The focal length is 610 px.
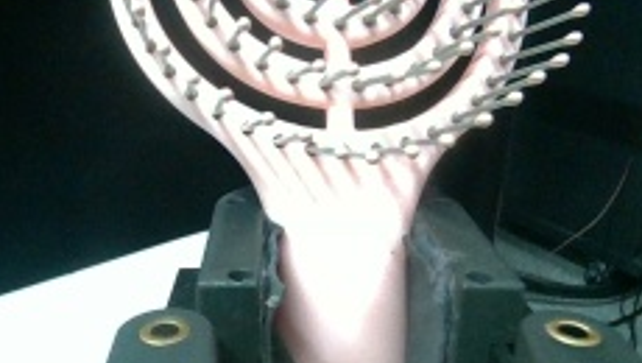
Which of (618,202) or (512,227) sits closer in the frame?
(618,202)

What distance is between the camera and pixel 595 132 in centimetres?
140.2

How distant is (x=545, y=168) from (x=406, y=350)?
1496 millimetres

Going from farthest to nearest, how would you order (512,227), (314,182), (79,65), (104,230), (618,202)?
(512,227), (618,202), (104,230), (79,65), (314,182)

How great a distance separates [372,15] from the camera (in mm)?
86

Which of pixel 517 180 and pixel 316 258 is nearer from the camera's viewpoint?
pixel 316 258

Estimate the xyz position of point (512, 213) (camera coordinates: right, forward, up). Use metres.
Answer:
(0.482, 1.583, -0.084)

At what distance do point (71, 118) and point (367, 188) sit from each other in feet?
1.682

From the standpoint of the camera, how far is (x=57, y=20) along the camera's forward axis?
0.513 m

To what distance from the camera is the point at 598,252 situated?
1.483m

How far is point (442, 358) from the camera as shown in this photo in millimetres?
79

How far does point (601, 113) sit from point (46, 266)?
1225 mm

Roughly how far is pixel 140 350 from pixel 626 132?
57.96 inches

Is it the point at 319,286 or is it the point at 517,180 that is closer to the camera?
the point at 319,286

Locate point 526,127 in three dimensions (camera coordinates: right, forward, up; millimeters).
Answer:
(484, 1490, 127)

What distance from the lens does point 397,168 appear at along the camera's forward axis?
8.9cm

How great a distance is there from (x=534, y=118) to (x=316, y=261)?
4.853 ft

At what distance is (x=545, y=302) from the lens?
145.2 centimetres

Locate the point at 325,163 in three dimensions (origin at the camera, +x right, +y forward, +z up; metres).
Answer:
(0.000, 0.087, 0.002)

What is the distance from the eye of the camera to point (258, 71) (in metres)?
0.084

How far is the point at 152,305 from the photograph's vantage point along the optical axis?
406 mm

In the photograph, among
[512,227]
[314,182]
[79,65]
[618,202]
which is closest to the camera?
[314,182]

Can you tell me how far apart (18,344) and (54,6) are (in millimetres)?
292
